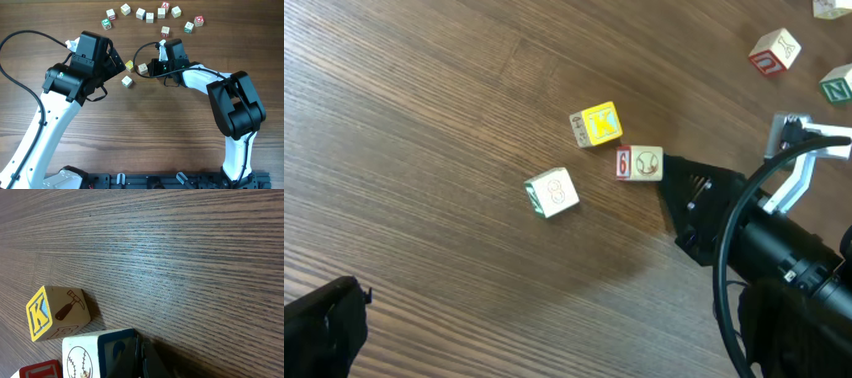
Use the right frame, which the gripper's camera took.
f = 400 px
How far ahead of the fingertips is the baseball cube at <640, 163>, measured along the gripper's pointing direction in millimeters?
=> 227
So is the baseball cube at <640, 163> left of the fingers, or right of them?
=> right
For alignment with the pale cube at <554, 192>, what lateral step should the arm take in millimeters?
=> 4 to the left
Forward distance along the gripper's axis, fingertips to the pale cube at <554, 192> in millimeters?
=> 193
